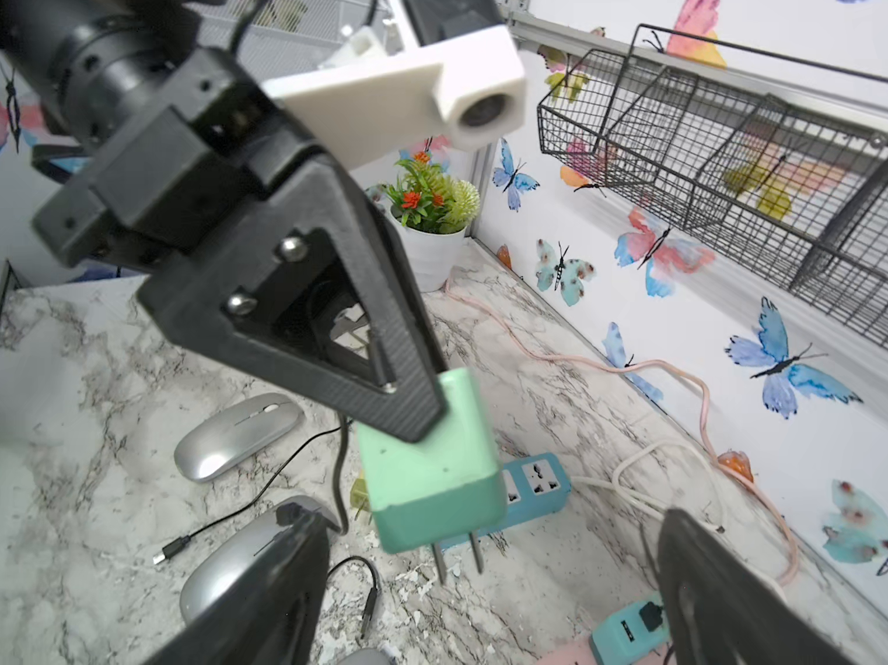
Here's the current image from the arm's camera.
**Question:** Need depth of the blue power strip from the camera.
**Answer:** About 40.7 cm.

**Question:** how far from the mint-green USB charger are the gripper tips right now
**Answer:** About 2.4 cm.

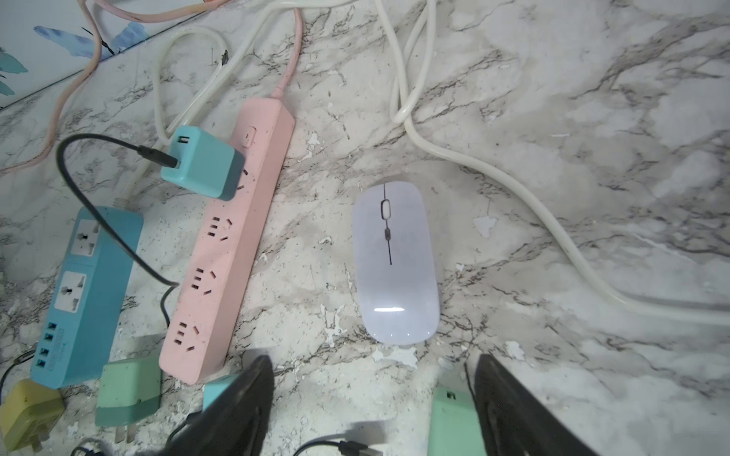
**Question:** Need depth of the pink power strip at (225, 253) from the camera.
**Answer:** About 20.8 cm.

